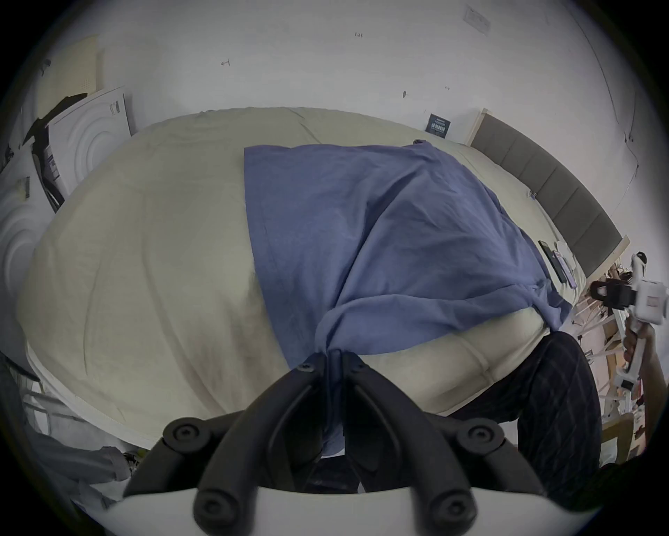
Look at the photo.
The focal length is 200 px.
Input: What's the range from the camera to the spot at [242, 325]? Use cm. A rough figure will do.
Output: 16 cm
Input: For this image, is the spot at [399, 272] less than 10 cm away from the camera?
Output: No
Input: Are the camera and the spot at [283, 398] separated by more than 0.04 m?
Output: Yes
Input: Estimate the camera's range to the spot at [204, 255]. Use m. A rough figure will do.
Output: 0.19 m
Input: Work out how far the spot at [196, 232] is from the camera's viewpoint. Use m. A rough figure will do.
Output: 0.20 m
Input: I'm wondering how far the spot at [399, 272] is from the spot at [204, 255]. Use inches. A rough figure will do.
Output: 8 in
